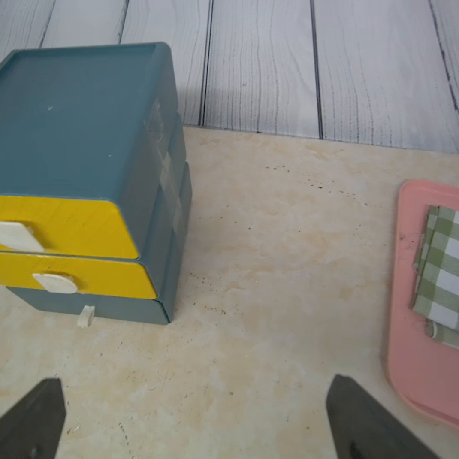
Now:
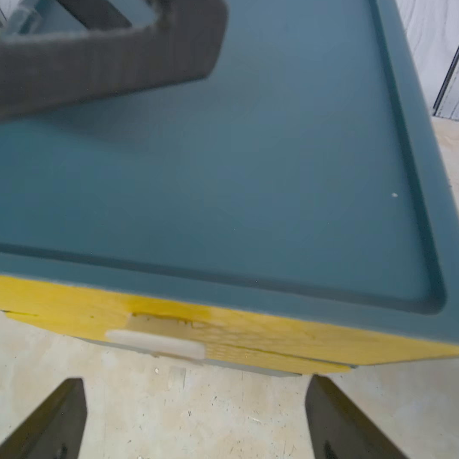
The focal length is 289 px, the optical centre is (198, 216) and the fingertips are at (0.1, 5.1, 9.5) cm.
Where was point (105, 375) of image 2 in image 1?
[44, 332]
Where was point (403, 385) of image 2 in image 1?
[262, 328]
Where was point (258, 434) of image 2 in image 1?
[149, 366]
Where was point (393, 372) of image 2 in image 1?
[254, 319]
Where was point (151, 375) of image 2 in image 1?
[77, 330]
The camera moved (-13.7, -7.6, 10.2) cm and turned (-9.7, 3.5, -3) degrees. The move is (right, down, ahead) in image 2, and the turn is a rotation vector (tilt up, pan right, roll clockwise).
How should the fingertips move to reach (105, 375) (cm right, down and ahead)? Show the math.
Match in image 1: (44, 332)
Lens distortion: small
Corrected for the turn = (44, 332) rotated by (9.7, -3.5, 3) degrees = (24, 273)
Disparity in y = 273 - 375 = -102 px
Pixels from centre = 273 - 216 = 57 px
Depth = (focal length * move down - pixels from centre * move ahead) / disparity = (289 * (-7.6) - 57 * 10.2) / (-102) = (-2196.4 - 581.4) / (-102) = -2777.8 / (-102) = 27.2 cm
Right of the camera ~ -8.8 cm
Down from the camera ~ 13.9 cm
From the fingertips = (right, down, depth) - fingertips = (-8.8, 13.9, 27.2) - (0.1, 5.1, 9.5) = (-8.9, 8.8, 17.7) cm
If I closed now, would that point be between the fingertips? no
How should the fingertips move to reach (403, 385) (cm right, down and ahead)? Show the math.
Match in image 1: (262, 328)
Lens distortion: small
Corrected for the turn = (262, 328) rotated by (9.7, -3.5, 3) degrees = (237, 276)
Disparity in x = 237 - 403 = -166 px
Pixels from centre = 237 - 198 = 39 px
Depth = (focal length * move right - pixels from centre * move ahead) / disparity = (289 * (-13.7) - 39 * 10.2) / (-166) = (-3959.3 - 397.8) / (-166) = -4357.1 / (-166) = 26.2 cm
Right of the camera ~ 18.6 cm
Down from the camera ~ 14.3 cm
From the fingertips = (right, down, depth) - fingertips = (18.6, 14.3, 26.2) - (0.1, 5.1, 9.5) = (18.5, 9.2, 16.7) cm
If I closed now, would that point be between the fingertips? no
